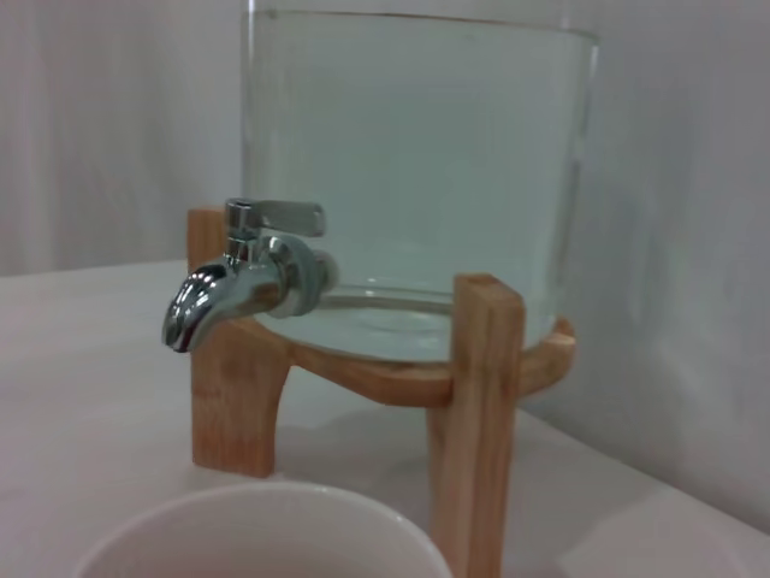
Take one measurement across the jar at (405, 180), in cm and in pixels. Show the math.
True size ≈ 14.1 cm
Endpoints: (243, 180), (575, 180)
Size in pixels = 575 - 243 = 332 px
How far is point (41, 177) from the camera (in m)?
1.209
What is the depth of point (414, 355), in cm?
29.0
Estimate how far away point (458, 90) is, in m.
0.265
